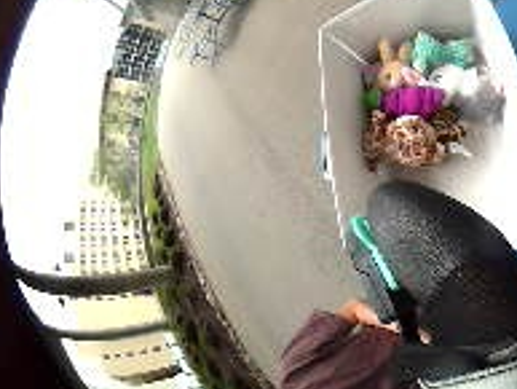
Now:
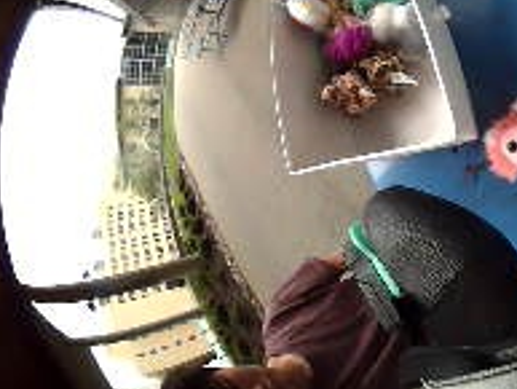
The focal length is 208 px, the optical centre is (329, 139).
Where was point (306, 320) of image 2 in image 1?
[324, 376]
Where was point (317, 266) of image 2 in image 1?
[328, 320]
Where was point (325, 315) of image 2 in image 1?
[342, 369]
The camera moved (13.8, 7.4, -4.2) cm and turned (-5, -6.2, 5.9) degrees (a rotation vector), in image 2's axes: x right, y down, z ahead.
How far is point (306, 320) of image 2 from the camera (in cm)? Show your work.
Same point in image 1: (324, 376)
Lens distortion: too large to triangulate
Depth by eye ≈ 40.5 cm
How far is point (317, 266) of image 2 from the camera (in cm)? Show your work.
Same point in image 1: (328, 320)
Lens distortion: too large to triangulate
Depth by eye ≈ 56.1 cm
